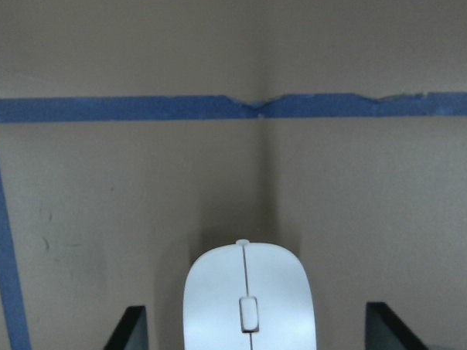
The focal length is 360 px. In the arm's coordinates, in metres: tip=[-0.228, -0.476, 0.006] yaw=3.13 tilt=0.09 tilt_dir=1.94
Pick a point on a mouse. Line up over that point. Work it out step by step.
Mouse: at (248, 305)
Spot straight below the gripper: (253, 311)
Offset right in the picture ≈ -0.003 m
Offset up in the picture ≈ 0.008 m
Picture right, in the arm's axes = (cos(yaw), sin(yaw)) = (cos(3.13), sin(3.13)) = (-1.000, 0.012)
Picture up, in the arm's axes = (-sin(yaw), cos(yaw)) = (-0.012, -1.000)
Move = offset right × picture right + offset up × picture up = -0.003 × (-1.000, 0.012) + 0.008 × (-0.012, -1.000) = (0.003, -0.008) m
Target = tip + move = (-0.228, -0.476) + (0.003, -0.008) = (-0.225, -0.484) m
Length of the move = √(0.003² + (-0.008)²) = 0.009 m
Lined up before the move (within 0.02 m)? 0.009 < 0.02, so yes
